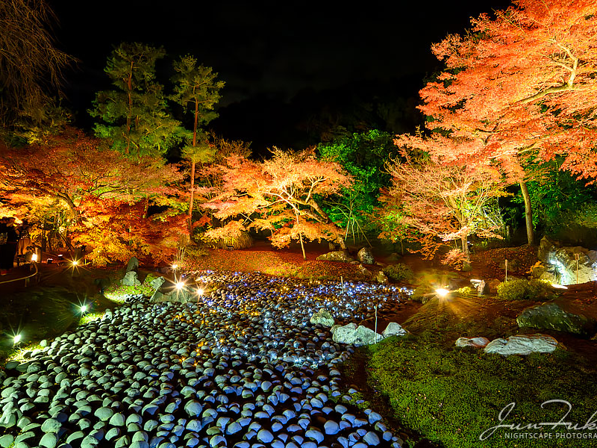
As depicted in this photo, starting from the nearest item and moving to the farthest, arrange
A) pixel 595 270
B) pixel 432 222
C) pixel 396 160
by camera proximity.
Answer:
pixel 595 270 → pixel 432 222 → pixel 396 160

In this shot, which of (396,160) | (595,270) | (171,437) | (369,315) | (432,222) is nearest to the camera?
(171,437)

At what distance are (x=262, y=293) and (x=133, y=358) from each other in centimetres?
420

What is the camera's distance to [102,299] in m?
7.63

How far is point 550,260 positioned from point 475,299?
5.48m

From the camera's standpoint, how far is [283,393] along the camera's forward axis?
378 cm

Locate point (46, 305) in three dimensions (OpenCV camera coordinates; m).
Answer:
(-5.03, 1.62, 6.08)

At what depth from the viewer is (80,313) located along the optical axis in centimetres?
660

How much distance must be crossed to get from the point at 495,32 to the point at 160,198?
13.1 metres

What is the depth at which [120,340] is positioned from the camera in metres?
5.48

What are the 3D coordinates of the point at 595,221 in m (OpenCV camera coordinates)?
(10.99, -0.10, 11.46)

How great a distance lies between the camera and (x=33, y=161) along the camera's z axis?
8.53 metres

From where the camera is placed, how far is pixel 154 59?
1312 cm

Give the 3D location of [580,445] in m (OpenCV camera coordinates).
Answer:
(2.26, 1.77, 2.48)

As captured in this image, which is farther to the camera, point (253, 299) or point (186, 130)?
point (186, 130)

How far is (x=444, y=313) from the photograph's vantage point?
233 inches

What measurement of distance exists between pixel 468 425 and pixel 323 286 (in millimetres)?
6450

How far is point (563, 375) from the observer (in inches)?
128

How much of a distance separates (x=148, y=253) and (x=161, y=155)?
17.3 feet

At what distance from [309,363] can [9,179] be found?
9.31 meters

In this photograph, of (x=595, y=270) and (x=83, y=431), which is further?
(x=595, y=270)

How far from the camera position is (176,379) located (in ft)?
13.7
